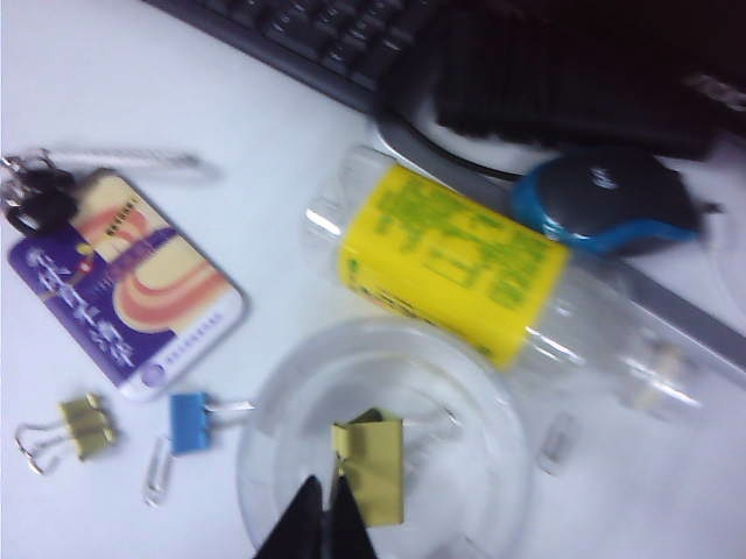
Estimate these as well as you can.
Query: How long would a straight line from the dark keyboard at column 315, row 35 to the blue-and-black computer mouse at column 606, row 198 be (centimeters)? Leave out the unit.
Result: 17.9
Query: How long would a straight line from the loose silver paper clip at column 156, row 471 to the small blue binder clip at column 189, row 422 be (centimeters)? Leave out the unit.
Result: 2.6
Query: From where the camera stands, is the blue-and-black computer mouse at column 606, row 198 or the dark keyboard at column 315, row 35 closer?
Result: blue-and-black computer mouse
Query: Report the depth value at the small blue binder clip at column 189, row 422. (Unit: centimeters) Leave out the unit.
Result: 23.5
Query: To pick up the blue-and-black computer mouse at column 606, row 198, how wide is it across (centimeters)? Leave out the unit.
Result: 5.2
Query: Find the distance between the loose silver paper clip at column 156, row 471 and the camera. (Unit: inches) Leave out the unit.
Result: 9.2
